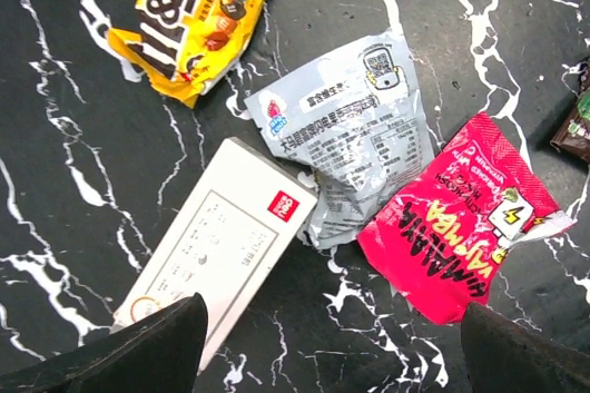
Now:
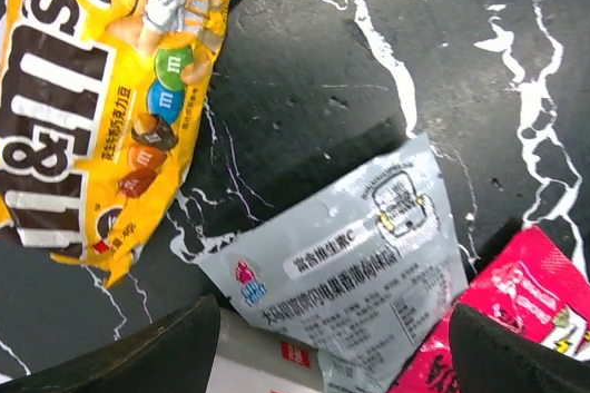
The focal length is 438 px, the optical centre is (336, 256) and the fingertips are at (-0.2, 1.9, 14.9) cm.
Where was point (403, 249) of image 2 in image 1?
[382, 100]
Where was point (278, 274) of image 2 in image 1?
[295, 109]
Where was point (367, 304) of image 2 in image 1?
[354, 133]
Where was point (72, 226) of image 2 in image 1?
[173, 57]
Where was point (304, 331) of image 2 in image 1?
[308, 154]
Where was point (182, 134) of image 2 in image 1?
[248, 10]
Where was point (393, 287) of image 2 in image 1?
[373, 125]
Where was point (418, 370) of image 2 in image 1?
[392, 213]
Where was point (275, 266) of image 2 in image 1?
[294, 103]
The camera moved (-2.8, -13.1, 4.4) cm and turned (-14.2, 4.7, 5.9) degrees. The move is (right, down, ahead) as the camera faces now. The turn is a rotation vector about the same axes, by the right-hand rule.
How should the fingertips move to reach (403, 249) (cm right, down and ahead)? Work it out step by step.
In image 1: (382, 100)
Lens distortion: small
Corrected for the turn = (382, 100) rotated by (14.2, -4.7, -5.9) degrees = (325, -39)
Disparity in y = -39 − 249 = -288 px
Pixels from centre = -39 − 256 = -295 px
Depth = (focal length × move down − pixels from centre × move ahead) ÷ disparity = (438 × (-13.1) − (-295) × 4.4) ÷ (-288) = (-5737.8 − (-1298)) ÷ (-288) = -4439.8 ÷ (-288) = 15.4 cm
Right of the camera = (x − centre x) × depth ÷ focal length = (403 − 336) × 15.4 ÷ 438 = 2.4 cm
Down from the camera = (y − centre y) × depth ÷ focal length = (249 − 256) × 15.4 ÷ 438 = -0.2 cm
Offset = (right, down, depth) − fingertips = (2.4, -0.2, 15.4) − (-0.2, 1.9, 14.9) = (2.6, -2.1, 0.5) cm
Between the fingers? no
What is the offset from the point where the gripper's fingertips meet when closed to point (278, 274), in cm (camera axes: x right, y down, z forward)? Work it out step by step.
In image 1: (295, 109)
Lens distortion: small
Corrected for the turn = (295, 109) rotated by (14.2, -4.7, -5.9) degrees = (227, -21)
Disparity in y = -21 − 274 = -295 px
Pixels from centre = -21 − 256 = -277 px
Depth = (focal length × move down − pixels from centre × move ahead) ÷ disparity = (438 × (-13.1) − (-277) × 4.4) ÷ (-295) = (-5737.8 − (-1218.8)) ÷ (-295) = -4519 ÷ (-295) = 15.3 cm
Right of the camera = (x − centre x) × depth ÷ focal length = (278 − 336) × 15.3 ÷ 438 = -2.0 cm
Down from the camera = (y − centre y) × depth ÷ focal length = (274 − 256) × 15.3 ÷ 438 = 0.6 cm
Offset = (right, down, depth) − fingertips = (-2.0, 0.6, 15.3) − (-0.2, 1.9, 14.9) = (-1.8, -1.3, 0.4) cm
Between the fingers? maybe
